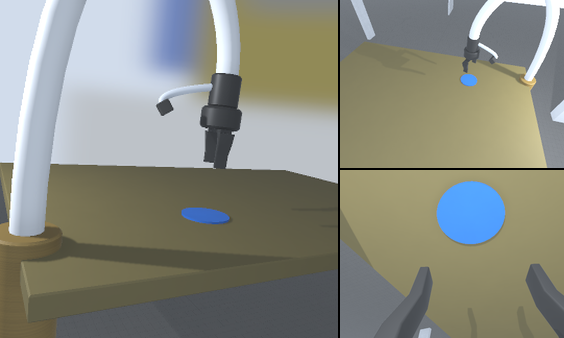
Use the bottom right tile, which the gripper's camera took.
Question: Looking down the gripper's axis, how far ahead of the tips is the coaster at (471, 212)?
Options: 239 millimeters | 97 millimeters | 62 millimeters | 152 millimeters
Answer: 97 millimeters

